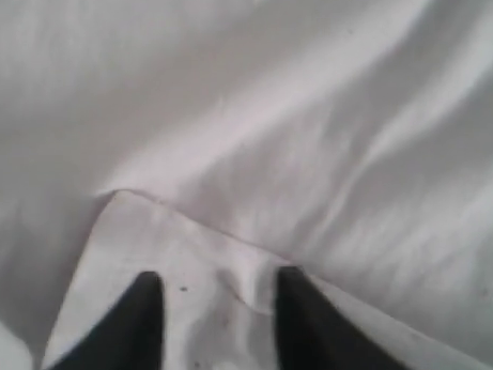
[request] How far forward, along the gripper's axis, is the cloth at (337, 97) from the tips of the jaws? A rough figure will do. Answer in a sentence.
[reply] The cloth at (337, 97) lies ahead of the gripper tips, along the gripper axis, by 5 centimetres.
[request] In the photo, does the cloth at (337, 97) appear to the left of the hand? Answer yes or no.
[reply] No.
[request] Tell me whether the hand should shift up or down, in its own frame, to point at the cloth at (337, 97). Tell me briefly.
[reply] It's up.
